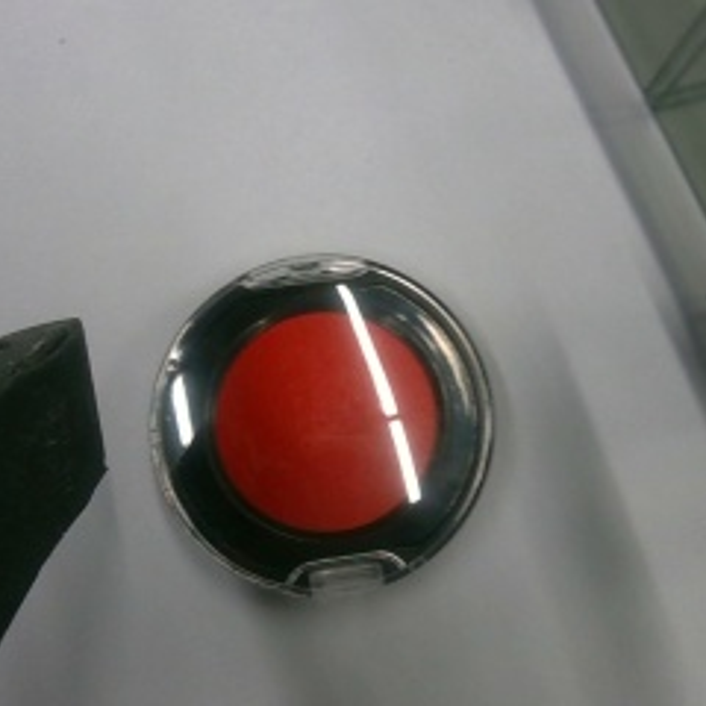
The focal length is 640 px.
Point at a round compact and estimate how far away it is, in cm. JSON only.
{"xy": [325, 392], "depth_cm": 11.6}
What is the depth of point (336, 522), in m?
0.110
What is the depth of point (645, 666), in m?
0.113
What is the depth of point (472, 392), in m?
0.119
